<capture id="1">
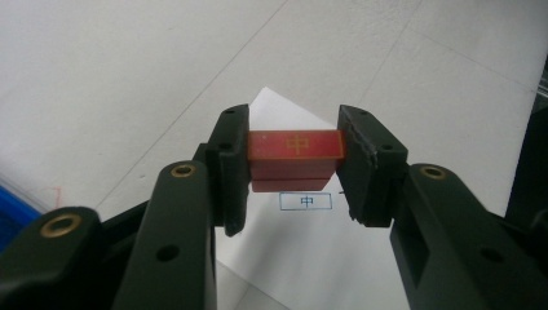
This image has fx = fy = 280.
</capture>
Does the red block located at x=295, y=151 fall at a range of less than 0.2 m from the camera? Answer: Yes
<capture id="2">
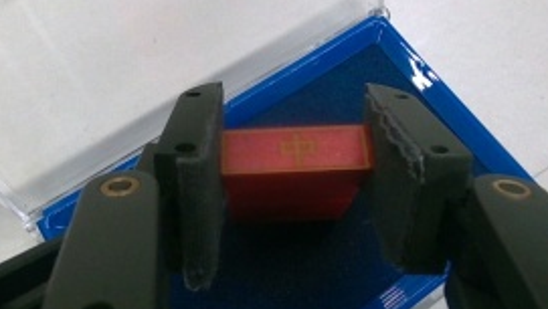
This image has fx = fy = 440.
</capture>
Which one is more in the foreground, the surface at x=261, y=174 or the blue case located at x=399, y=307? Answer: surface at x=261, y=174
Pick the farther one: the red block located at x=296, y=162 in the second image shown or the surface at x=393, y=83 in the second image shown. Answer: surface at x=393, y=83 in the second image shown
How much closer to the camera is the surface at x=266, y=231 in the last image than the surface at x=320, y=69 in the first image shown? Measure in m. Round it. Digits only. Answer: 0.07
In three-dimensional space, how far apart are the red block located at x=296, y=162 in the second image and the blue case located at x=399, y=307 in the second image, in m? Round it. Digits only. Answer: 0.05
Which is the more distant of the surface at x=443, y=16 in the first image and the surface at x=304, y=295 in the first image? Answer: surface at x=443, y=16 in the first image
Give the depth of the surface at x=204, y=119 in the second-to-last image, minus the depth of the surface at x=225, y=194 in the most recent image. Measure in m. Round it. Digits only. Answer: 0.07
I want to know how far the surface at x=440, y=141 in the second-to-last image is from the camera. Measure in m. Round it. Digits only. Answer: 0.19
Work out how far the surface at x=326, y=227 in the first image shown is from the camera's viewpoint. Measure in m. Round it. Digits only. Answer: 0.16
